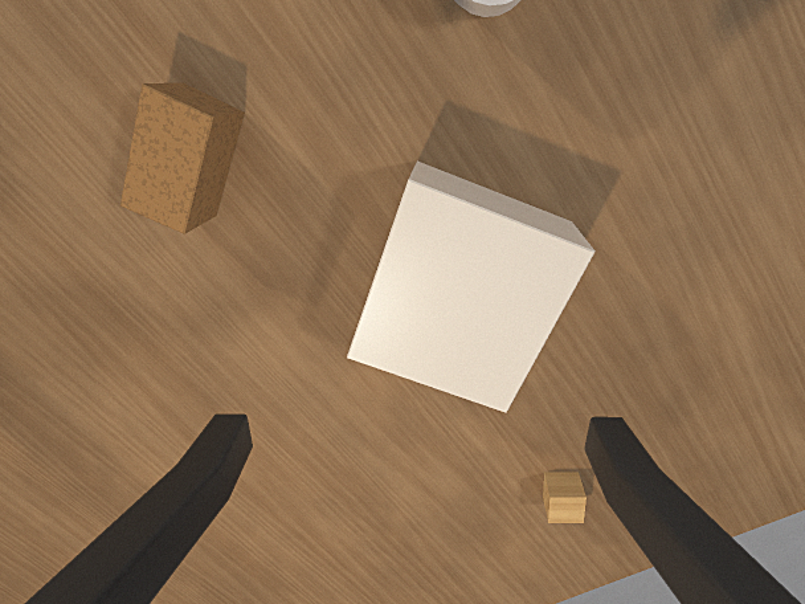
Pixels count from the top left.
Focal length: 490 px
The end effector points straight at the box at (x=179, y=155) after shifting 11.7 cm left and 4.6 cm up.
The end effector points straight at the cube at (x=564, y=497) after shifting 9.8 cm right and 17.9 cm down.
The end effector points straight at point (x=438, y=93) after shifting 0.9 cm right and 7.2 cm up.
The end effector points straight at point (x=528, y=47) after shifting 5.4 cm right and 9.3 cm up.
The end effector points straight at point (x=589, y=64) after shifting 8.4 cm right and 8.5 cm up.
